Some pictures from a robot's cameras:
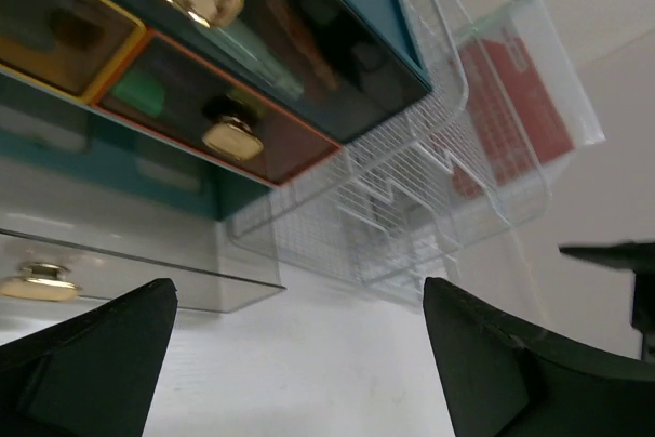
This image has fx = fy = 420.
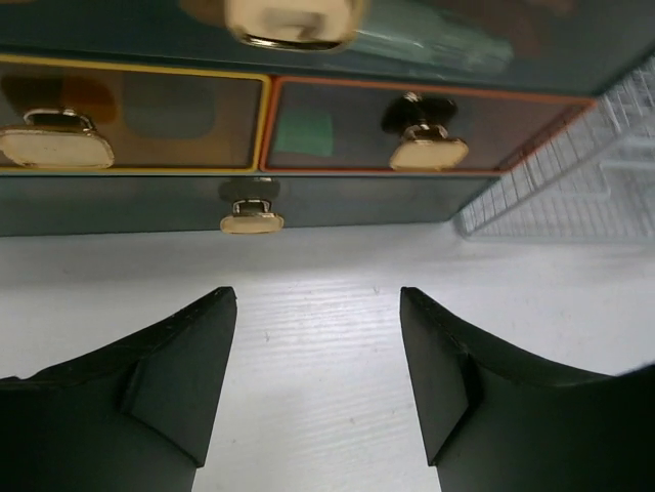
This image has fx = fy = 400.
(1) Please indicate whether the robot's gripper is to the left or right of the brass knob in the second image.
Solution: right
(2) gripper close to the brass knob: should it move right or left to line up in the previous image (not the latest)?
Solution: left
